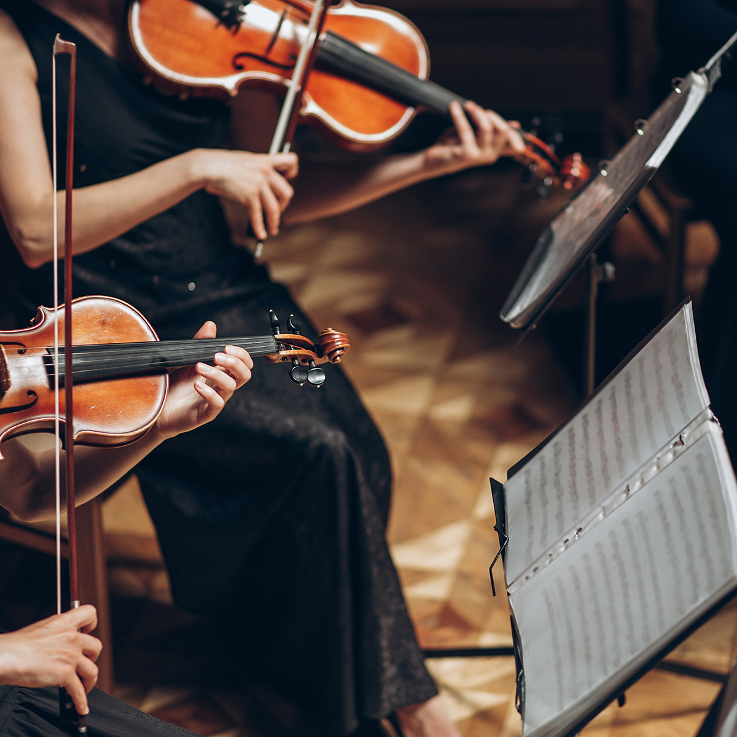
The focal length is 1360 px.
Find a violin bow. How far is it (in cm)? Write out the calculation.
Location: (72, 519)
Endpoints: (56, 34), (77, 730)
Apparent span = √((77 − 56)² + (730 − 34)²) = 696 px
True span ≈ 70.0 cm
Distance = focal length × true span ÷ apparent span = 1360 × 70.0 ÷ 696 = 136.8 cm
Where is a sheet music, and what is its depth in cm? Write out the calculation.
Location: (605, 442)
Endpoints: (504, 568), (694, 331)
Apparent span = √((694 − 504)² + (568 − 331)²) = 304 px
True span ≈ 32.7 cm
Distance = focal length × true span ÷ apparent span = 1360 × 32.7 ÷ 304 = 146.3 cm
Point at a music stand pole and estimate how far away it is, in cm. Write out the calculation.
Location: (589, 320)
Endpoints: (586, 397), (596, 251)
Apparent span = √((596 − 586)² + (397 − 251)²) = 146 px
True span ≈ 19.4 cm
Distance = focal length × true span ÷ apparent span = 1360 × 19.4 ÷ 146 = 180.7 cm
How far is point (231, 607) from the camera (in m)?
2.076
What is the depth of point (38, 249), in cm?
180.9
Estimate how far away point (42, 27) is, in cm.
182.6
